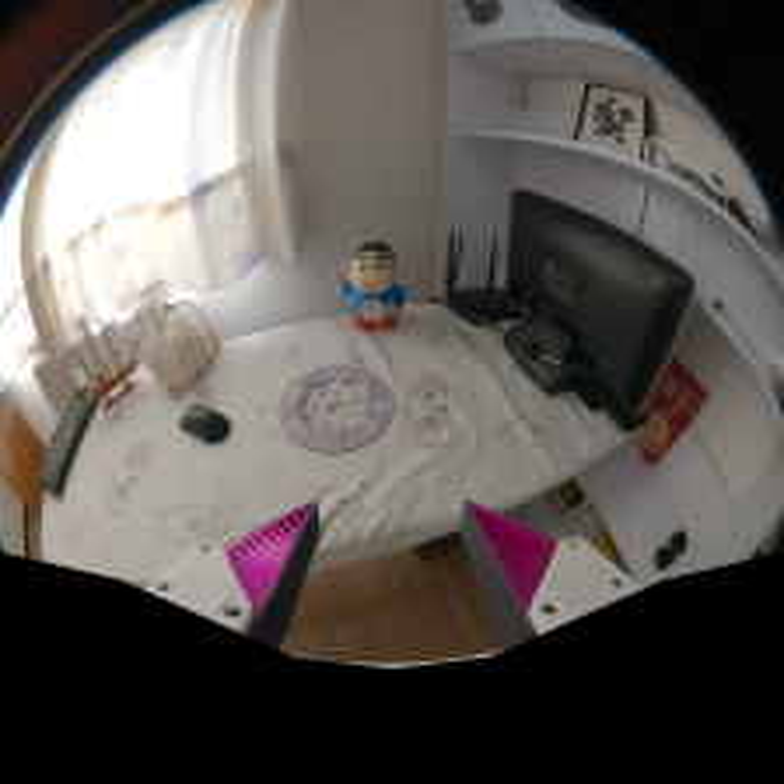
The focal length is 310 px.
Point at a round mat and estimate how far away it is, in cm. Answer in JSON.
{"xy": [323, 407], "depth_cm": 57.4}
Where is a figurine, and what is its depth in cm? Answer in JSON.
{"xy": [372, 285], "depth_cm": 64.4}
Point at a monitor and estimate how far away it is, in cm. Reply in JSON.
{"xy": [596, 306], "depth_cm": 47.2}
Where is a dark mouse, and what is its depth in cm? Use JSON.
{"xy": [208, 425], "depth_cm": 49.6}
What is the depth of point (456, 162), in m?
0.755
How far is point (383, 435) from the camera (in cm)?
53.5
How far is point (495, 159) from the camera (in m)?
0.768
